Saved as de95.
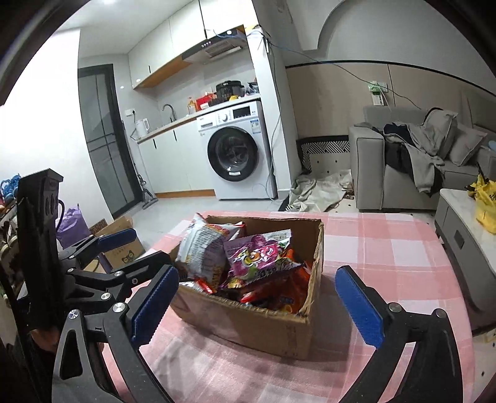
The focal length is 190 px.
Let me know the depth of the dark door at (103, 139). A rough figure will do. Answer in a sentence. The camera sees the dark door at (103, 139) at a depth of 208 cm.
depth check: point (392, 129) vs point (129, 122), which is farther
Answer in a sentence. When point (392, 129) and point (129, 122) are compared by camera distance, the farther is point (129, 122).
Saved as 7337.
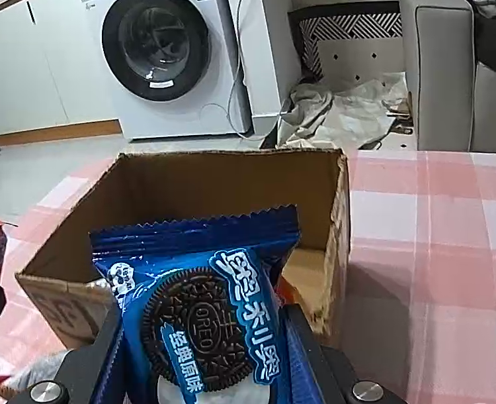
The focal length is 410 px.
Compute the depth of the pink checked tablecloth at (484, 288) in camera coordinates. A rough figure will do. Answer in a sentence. The estimated depth of the pink checked tablecloth at (484, 288) from the camera is 35 cm.
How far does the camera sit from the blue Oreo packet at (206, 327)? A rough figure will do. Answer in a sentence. The distance between the lens and the blue Oreo packet at (206, 327) is 10 cm.
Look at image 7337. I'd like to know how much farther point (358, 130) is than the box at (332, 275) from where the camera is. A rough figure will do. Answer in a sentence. The camera's distance to point (358, 130) is greater than its distance to the box at (332, 275) by 180 cm.
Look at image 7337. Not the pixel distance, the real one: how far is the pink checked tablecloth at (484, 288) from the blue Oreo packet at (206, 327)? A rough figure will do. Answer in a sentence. Measured in 3D, the distance from the pink checked tablecloth at (484, 288) to the blue Oreo packet at (206, 327) is 35 cm.
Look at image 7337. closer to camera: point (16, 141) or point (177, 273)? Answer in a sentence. Of point (16, 141) and point (177, 273), nearest the camera position is point (177, 273).
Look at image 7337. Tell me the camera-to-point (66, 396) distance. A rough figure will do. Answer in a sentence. Seen from the camera, point (66, 396) lies at a depth of 7 cm.
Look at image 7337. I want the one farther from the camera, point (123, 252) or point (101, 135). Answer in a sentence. From the camera's viewpoint, the farther of point (123, 252) and point (101, 135) is point (101, 135).
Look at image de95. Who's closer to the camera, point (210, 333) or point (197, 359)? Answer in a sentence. Between point (210, 333) and point (197, 359), the lens is nearest to point (197, 359).
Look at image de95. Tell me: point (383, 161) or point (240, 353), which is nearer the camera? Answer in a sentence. Looking at point (383, 161) and point (240, 353), what sits nearer the lens is point (240, 353).
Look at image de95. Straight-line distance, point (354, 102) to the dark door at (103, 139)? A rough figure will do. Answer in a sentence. Between point (354, 102) and the dark door at (103, 139), the distance is 377 cm.
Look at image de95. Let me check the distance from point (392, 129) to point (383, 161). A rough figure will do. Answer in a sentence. distance from point (392, 129) to point (383, 161) is roughly 75 cm
